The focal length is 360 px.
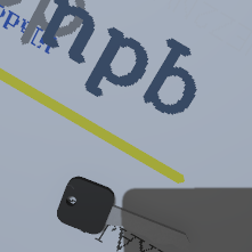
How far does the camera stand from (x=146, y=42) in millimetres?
129

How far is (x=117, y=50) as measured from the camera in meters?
0.130

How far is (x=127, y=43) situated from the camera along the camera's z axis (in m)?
0.130

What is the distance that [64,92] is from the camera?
13.4cm
